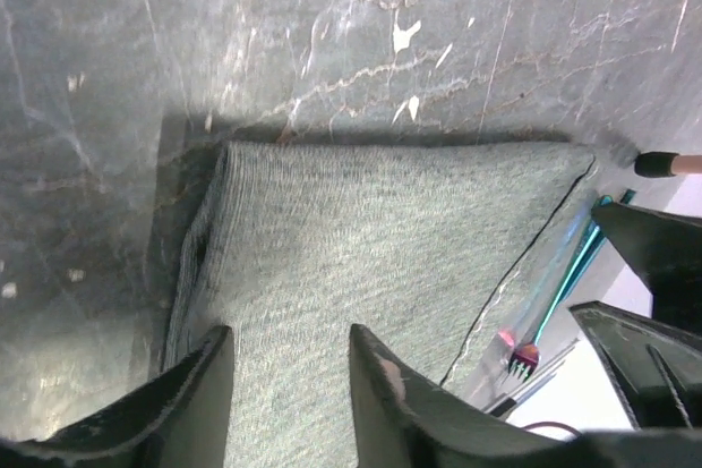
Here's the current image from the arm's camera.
1. Give the along-axis distance from the fingertip plane to the cloth near (378, 237).
42 millimetres more.
2. How far left/right must the TCP travel to sit in line with the cloth near (378, 237)?
About 32 millimetres right, I think.
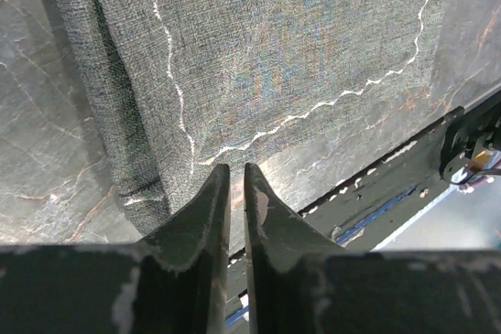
3. Give the along-axis distance from the fingertip plane to the cloth near (252, 7).
79 millimetres more.
4. How far left/right must the TCP travel to sit in line with the cloth near (252, 7)?
About 8 millimetres right, I think.
